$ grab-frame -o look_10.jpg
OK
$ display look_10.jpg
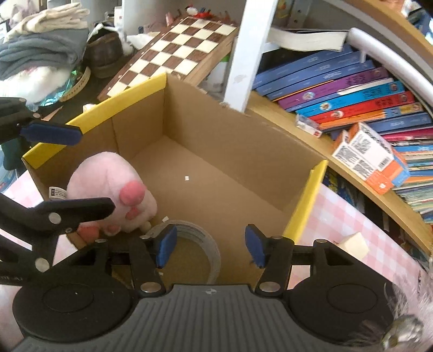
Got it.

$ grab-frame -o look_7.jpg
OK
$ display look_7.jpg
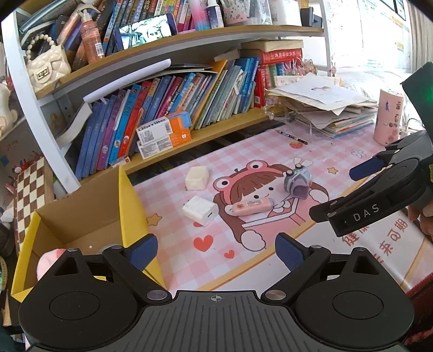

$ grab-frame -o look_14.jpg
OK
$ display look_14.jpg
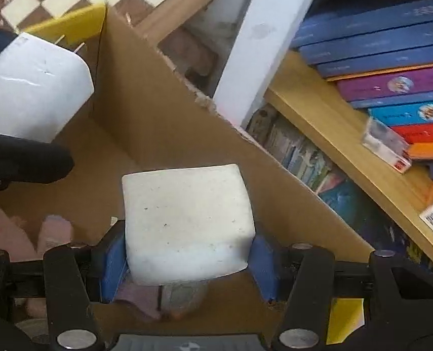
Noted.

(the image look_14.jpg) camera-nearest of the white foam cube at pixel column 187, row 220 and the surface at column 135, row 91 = The white foam cube at pixel column 187, row 220.
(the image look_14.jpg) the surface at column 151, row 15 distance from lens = 27.5 cm.
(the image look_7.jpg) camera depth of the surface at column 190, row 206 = 36.2 cm.
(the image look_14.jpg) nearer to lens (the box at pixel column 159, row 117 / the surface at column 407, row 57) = The box at pixel column 159, row 117.
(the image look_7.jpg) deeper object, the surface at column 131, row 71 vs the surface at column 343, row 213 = The surface at column 131, row 71.
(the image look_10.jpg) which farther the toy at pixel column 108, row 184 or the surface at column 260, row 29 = The surface at column 260, row 29.
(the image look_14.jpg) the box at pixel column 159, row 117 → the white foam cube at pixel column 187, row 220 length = 12.4 cm.
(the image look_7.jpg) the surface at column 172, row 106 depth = 52.7 cm.
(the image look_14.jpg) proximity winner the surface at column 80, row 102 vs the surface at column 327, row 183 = The surface at column 80, row 102.
